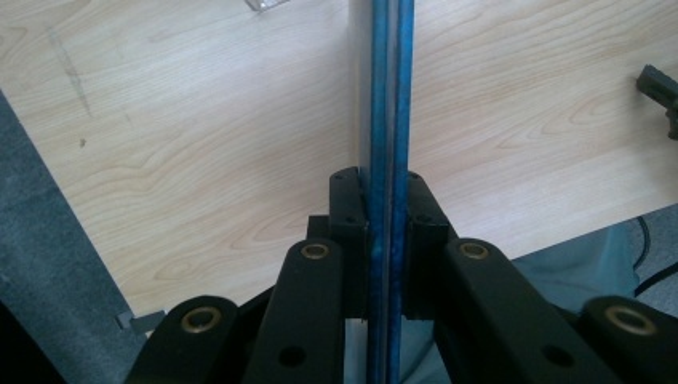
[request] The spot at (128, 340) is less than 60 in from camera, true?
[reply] Yes
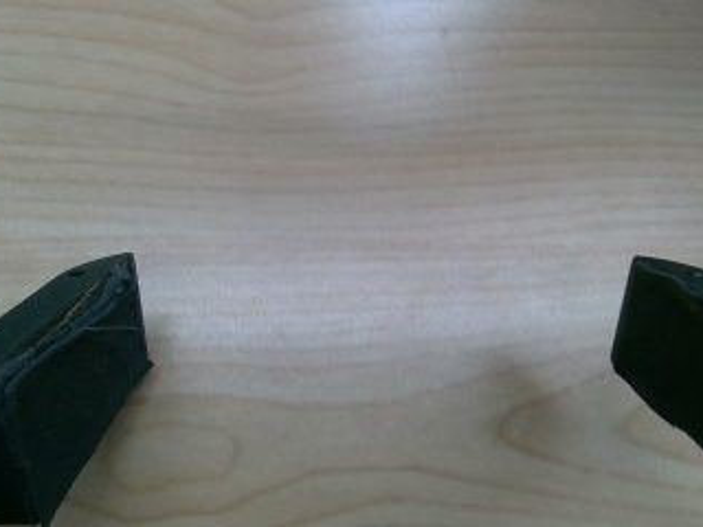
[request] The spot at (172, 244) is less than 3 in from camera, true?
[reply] No
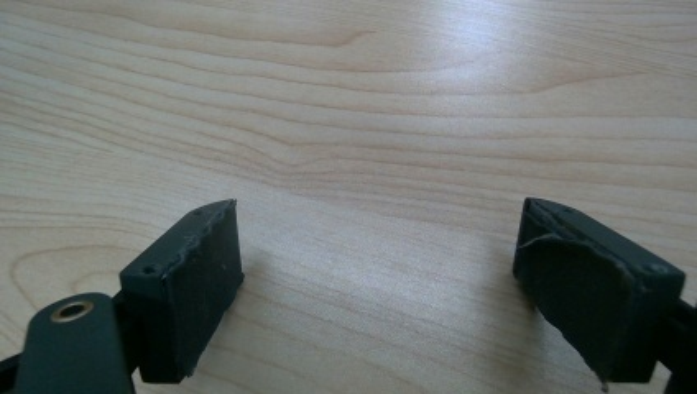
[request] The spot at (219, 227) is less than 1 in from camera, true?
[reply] No
